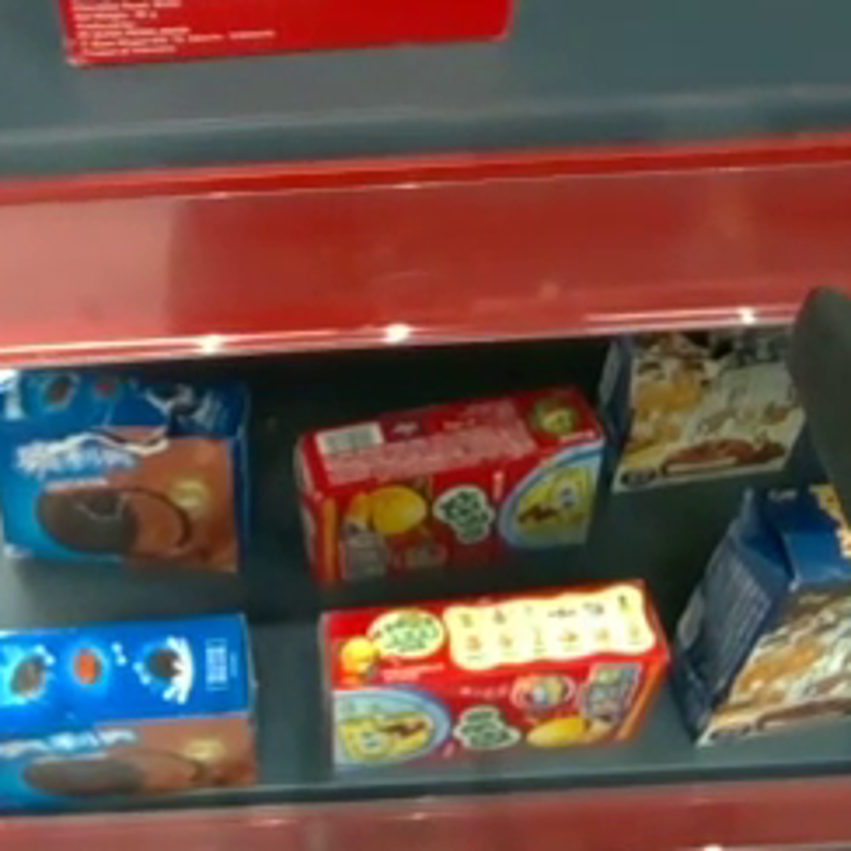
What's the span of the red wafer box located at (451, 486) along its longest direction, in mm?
Around 153 mm, longest side.
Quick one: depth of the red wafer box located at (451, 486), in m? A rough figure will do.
Around 0.58 m.
